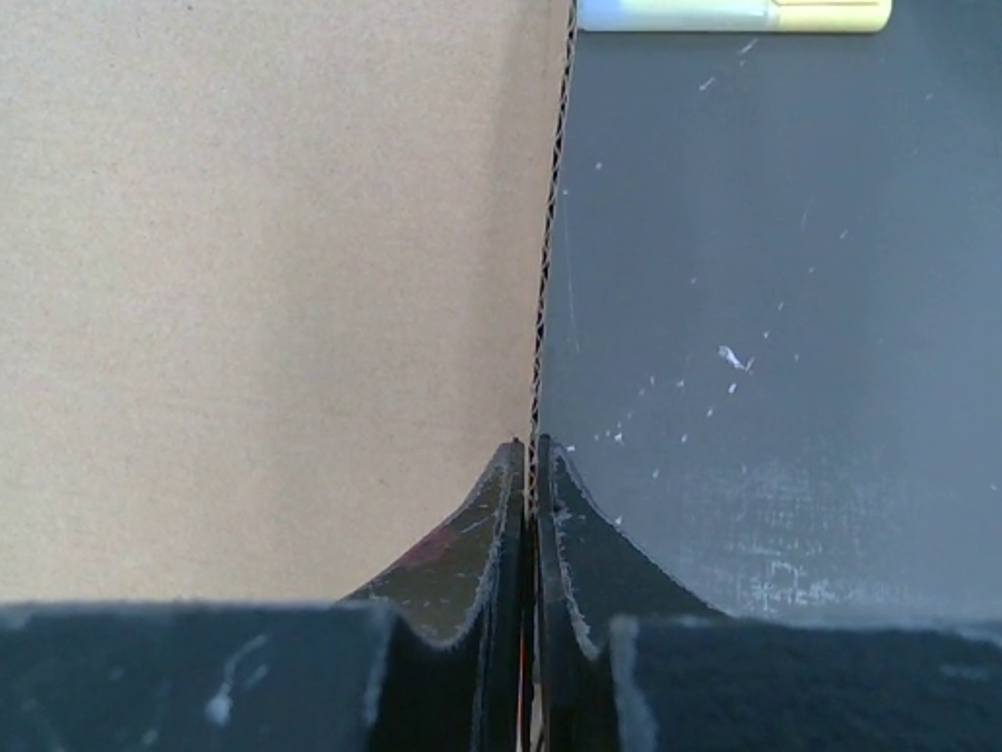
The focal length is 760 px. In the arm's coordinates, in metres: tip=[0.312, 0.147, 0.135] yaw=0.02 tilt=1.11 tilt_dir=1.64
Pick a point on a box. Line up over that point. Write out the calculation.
Box: at (245, 121)
Where the gripper would land: (569, 495)
Gap right in the picture ≈ -0.106 m
Gap up in the picture ≈ 0.120 m
Picture right, in the arm's axes = (cos(yaw), sin(yaw)) = (cos(0.02), sin(0.02)) = (1.000, 0.020)
Picture up, in the arm's axes = (-sin(yaw), cos(yaw)) = (-0.020, 1.000)
Move = gap right * picture right + gap up * picture up = -0.106 * (1.000, 0.020) + 0.120 * (-0.020, 1.000) = (-0.108, 0.118) m
New position = tip + move = (0.312, 0.147) + (-0.108, 0.118) = (0.204, 0.265) m
Distance to move = sqrt((-0.108)^2 + 0.118^2) = 0.160 m
Already lined up (within 0.02 m)? 0.160 >= 0.02, so no
